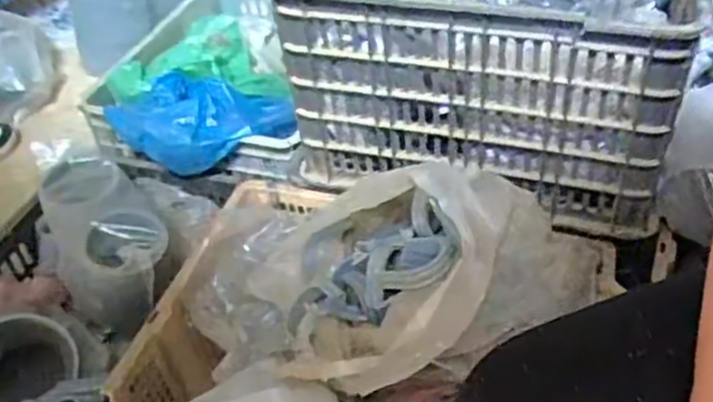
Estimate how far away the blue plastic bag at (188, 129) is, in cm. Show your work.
Edges: (103, 112), (297, 128)
Physical size ≈ 28.0 cm
Apparent size = √((297 − 103)² + (128 − 112)²) = 195 px
Focal length ≈ 710 px
Depth = focal length × physical size / apparent size = 710 × 28.0 / 195 = 101.9 cm
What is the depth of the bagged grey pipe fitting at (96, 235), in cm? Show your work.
Edges: (86, 155), (129, 339)
Physical size ≈ 24.4 cm
Apparent size = √((129 − 86)² + (339 − 155)²) = 189 px
Depth = focal length × physical size / apparent size = 710 × 24.4 / 189 = 91.7 cm
